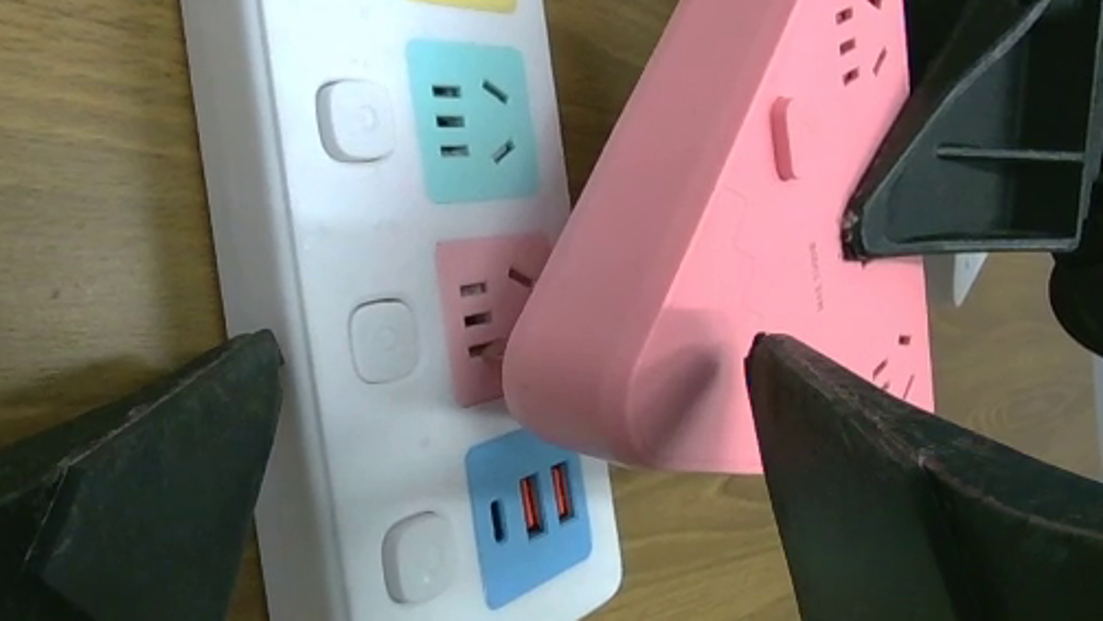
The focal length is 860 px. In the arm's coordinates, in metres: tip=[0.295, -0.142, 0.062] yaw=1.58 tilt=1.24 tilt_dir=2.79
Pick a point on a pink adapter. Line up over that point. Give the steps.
Pink adapter: pixel (700, 244)
Where the gripper would land: (514, 349)
Error right in the image ≈ 0.019 m
Error up in the image ≈ 0.017 m
Image right, in the arm's axes = (cos(yaw), sin(yaw)) = (cos(1.58), sin(1.58)) = (-0.009, 1.000)
Image up, in the arm's axes = (-sin(yaw), cos(yaw)) = (-1.000, -0.009)
Move = error right × image right + error up × image up = 0.019 × (-0.009, 1.000) + 0.017 × (-1.000, -0.009) = (-0.017, 0.019) m
Target = tip + move = (0.295, -0.142) + (-0.017, 0.019) = (0.278, -0.123) m
Length of the move = √((-0.017)² + 0.019²) = 0.025 m
Lined up to begin with (within 0.02 m)? 0.025 ≥ 0.02, so no
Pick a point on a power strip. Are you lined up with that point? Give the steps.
Power strip: pixel (369, 55)
Where the gripper would land: (514, 349)
Error right in the image ≈ -0.015 m
Error up in the image ≈ 0.057 m
Image right, in the arm's axes = (cos(yaw), sin(yaw)) = (cos(1.58), sin(1.58)) = (-0.009, 1.000)
Image up, in the arm's axes = (-sin(yaw), cos(yaw)) = (-1.000, -0.009)
Move = error right × image right + error up × image up = -0.015 × (-0.009, 1.000) + 0.057 × (-1.000, -0.009) = (-0.057, -0.016) m
Target = tip + move = (0.295, -0.142) + (-0.057, -0.016) = (0.238, -0.158) m
Length of the move = √((-0.057)² + (-0.016)²) = 0.059 m
Lined up (within 0.02 m)? 0.059 ≥ 0.02, so no
